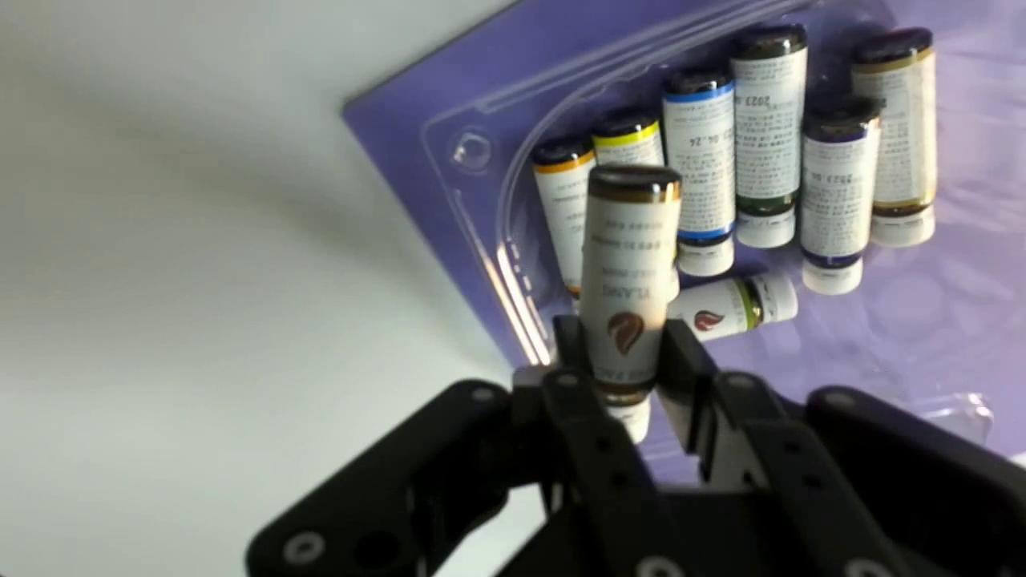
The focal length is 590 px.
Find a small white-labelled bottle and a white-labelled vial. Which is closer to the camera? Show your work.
Small white-labelled bottle: at (725, 307), depth ≈ 25.1 cm
White-labelled vial: at (700, 89), depth ≈ 20.0 cm
Depths: 20.0 < 25.1
Answer: white-labelled vial
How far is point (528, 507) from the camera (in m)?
0.356
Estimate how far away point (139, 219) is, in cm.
25.7
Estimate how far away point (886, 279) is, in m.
0.264
